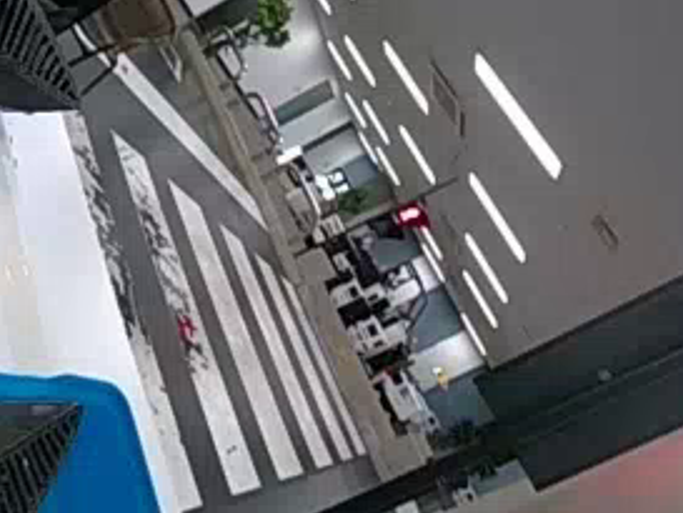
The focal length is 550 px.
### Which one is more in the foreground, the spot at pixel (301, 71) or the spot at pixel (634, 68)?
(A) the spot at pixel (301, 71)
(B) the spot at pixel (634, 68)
B

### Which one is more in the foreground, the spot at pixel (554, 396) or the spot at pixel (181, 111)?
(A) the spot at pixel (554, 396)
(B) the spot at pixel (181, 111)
A

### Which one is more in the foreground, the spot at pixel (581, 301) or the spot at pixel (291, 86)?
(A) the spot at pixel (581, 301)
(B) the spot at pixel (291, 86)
A

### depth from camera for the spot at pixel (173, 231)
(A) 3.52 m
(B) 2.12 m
A

